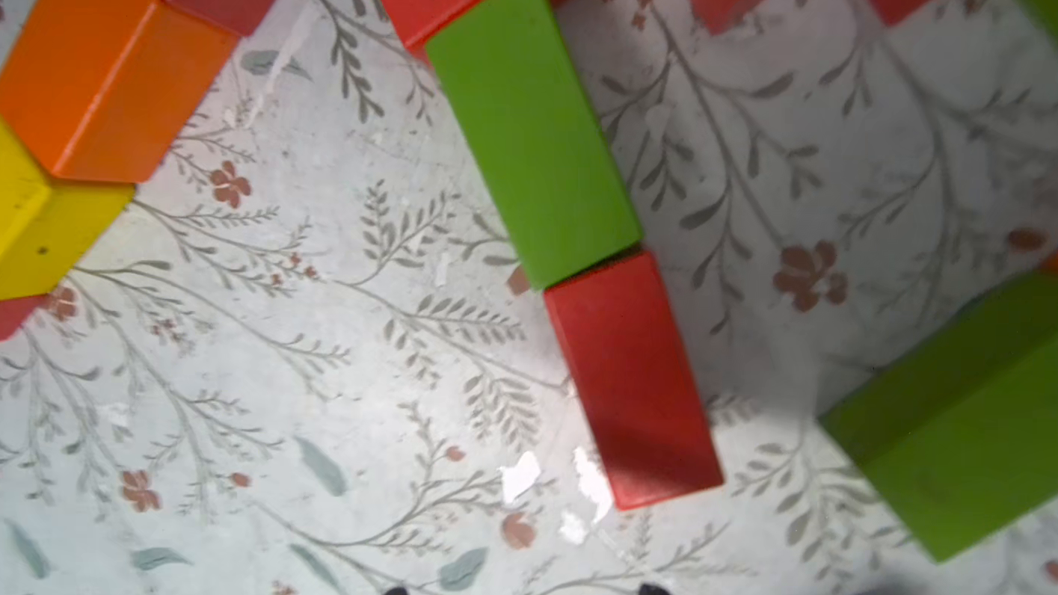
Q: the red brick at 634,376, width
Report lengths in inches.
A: ~1.1in
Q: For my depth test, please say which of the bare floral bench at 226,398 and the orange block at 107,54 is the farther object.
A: The bare floral bench
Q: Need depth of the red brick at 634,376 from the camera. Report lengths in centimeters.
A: ~12.4cm
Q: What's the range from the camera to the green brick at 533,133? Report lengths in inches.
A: ~4.5in
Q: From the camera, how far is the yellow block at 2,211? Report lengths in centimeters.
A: ~15.0cm
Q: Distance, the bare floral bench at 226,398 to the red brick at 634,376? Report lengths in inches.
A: ~5.8in
